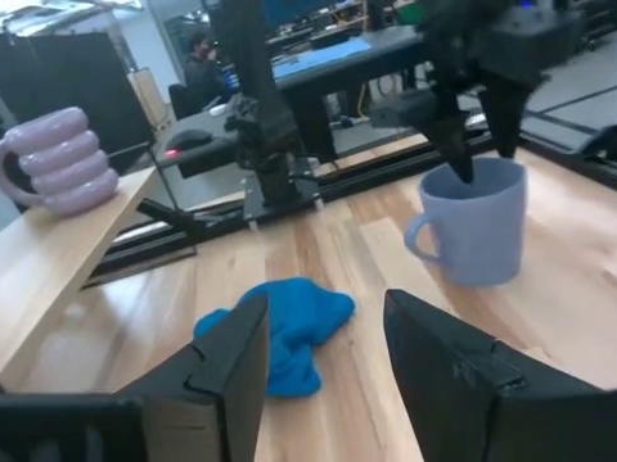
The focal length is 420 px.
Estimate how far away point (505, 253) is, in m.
0.365
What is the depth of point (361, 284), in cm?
44.9
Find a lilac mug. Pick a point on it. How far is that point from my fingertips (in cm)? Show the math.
Where the fingertips would meet: at (327, 303), depth ≈ 10.9 cm
Lilac mug: at (55, 145), depth ≈ 44.2 cm
Forward = object depth - fingertip depth = 44.2 - 10.9 = 33.3 cm
Right of the fingertips ≈ -25.7 cm
Down from the fingertips ≈ -11.2 cm
Total distance = √(forward² + right² + down²) = √(33.3² + (-25.7)² + (-11.2)²) = 43.5 cm
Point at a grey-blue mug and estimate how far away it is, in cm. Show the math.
Pixel: (472, 216)
Edges: (416, 217), (523, 224)
Apparent size = √((523 - 416)² + (224 - 217)²) = 107 px
Actual size ≈ 9.1 cm
Depth = focal length · actual size / apparent size = 420 · 9.1 / 107 = 35.7 cm
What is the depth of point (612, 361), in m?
0.284
